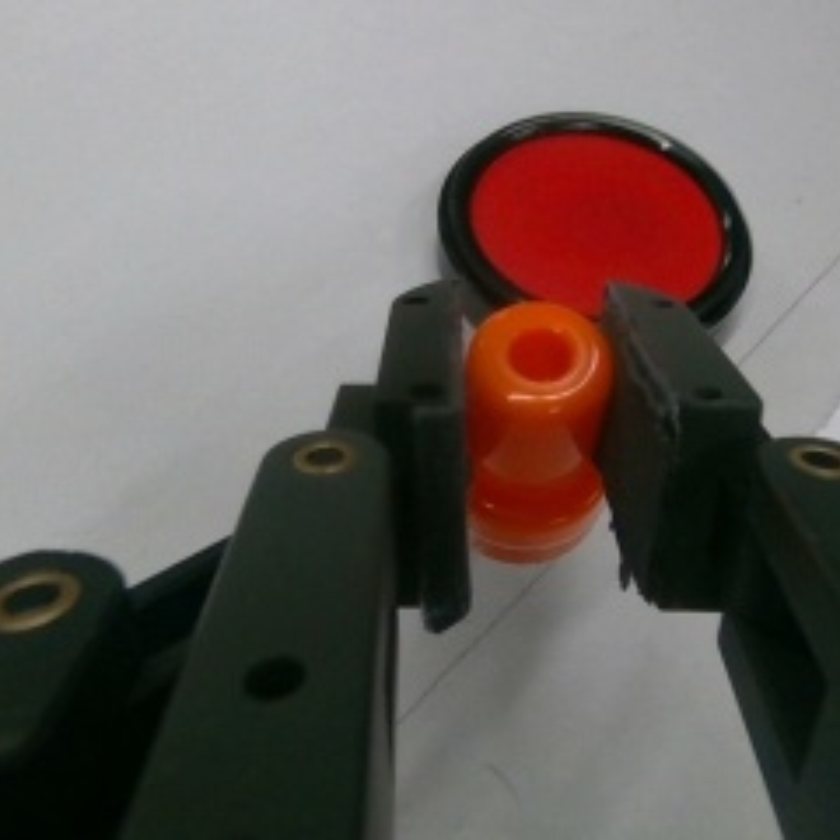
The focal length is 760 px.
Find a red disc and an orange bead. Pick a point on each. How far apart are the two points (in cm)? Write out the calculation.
Red disc: at (589, 215), depth ≈ 16.3 cm
Orange bead: at (537, 372), depth ≈ 10.4 cm
Difference in the image plane ≈ 4.1 cm
Depth difference = 16.3 − 10.4 = 5.9 cm
Total distance = √(difference in the image plane² + depth difference²) = √(4.1² + 5.9²) = 7.2 cm
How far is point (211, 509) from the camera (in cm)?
13.2
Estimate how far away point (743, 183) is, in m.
0.19
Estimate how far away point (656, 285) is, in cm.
15.4
